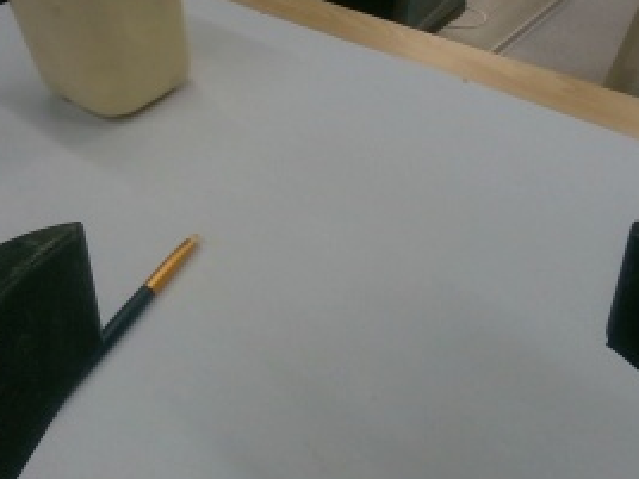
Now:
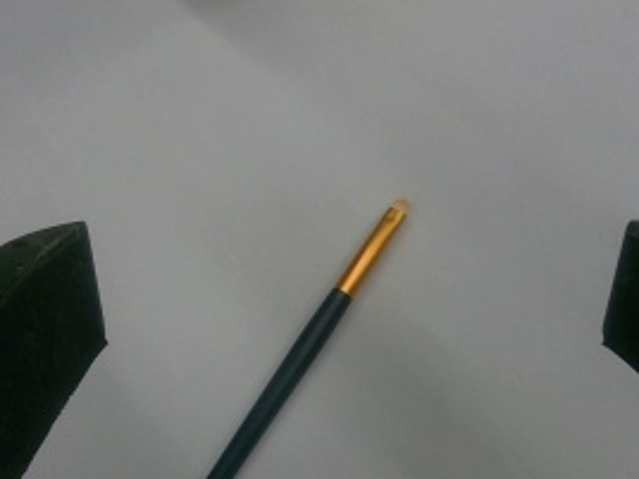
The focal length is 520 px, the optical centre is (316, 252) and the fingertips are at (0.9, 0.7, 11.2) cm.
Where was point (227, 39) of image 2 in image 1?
[87, 160]
